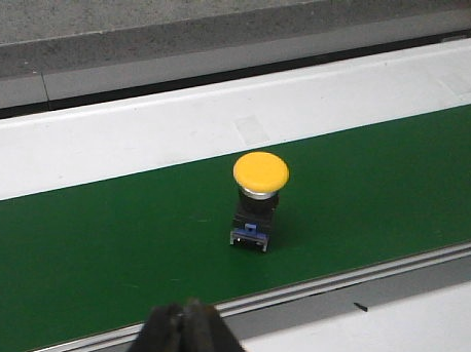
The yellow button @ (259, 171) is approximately 38 mm in width.
